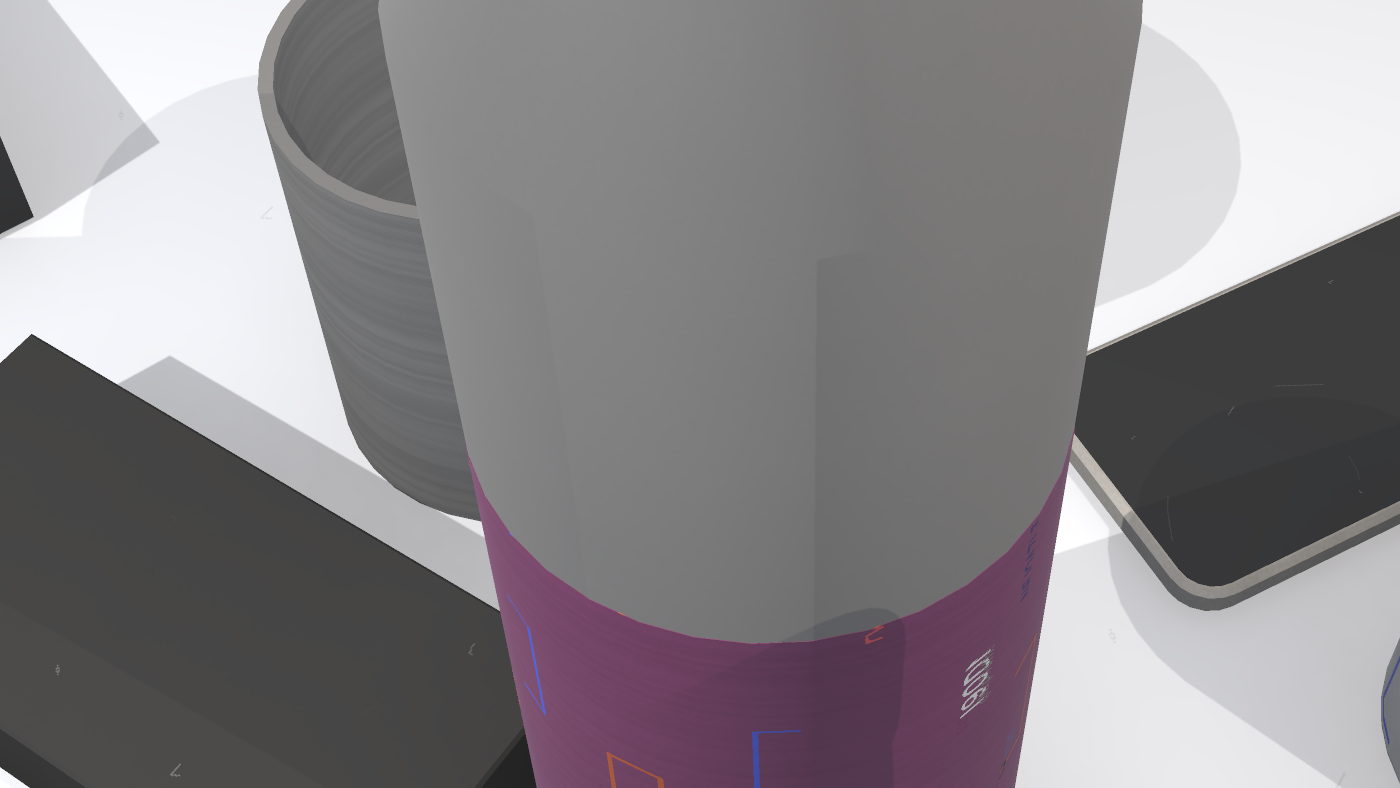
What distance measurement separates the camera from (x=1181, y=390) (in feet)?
1.629

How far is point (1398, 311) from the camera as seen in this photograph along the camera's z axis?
508 mm

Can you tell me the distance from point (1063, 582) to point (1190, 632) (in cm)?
2.9

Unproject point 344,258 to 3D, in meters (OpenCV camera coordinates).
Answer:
(-0.069, -0.026, 0.433)

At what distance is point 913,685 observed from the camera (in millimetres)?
310

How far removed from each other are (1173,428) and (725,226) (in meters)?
0.282

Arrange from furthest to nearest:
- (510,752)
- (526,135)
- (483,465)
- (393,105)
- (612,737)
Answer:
(393,105)
(510,752)
(612,737)
(483,465)
(526,135)

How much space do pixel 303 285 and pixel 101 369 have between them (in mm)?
51

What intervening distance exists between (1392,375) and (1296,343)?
0.022m

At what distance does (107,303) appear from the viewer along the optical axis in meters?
0.534

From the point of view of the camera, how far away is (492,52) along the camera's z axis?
233 mm

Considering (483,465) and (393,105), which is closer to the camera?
(483,465)

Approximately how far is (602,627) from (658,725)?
23mm

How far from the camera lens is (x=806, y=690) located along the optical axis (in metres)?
0.303

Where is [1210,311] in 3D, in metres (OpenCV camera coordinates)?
(0.117, -0.019, 0.510)

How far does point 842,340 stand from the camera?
24.2 centimetres

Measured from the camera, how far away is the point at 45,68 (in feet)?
1.913

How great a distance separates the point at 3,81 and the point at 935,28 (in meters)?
0.414

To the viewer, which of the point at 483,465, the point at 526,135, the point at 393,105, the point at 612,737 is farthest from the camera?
the point at 393,105

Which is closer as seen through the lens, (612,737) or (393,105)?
(612,737)

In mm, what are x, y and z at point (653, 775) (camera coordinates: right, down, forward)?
(-7, 57, 331)

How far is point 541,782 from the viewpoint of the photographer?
0.379m
